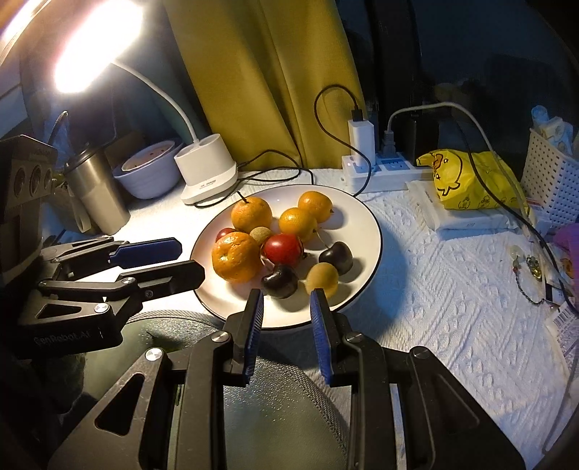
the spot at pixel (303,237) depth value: 21 centimetres.
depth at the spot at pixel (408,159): 26 centimetres.
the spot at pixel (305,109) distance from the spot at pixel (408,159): 16 centimetres.
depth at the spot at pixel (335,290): 16 centimetres.
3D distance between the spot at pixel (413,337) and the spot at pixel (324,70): 30 centimetres.
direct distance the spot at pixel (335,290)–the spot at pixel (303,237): 6 centimetres.
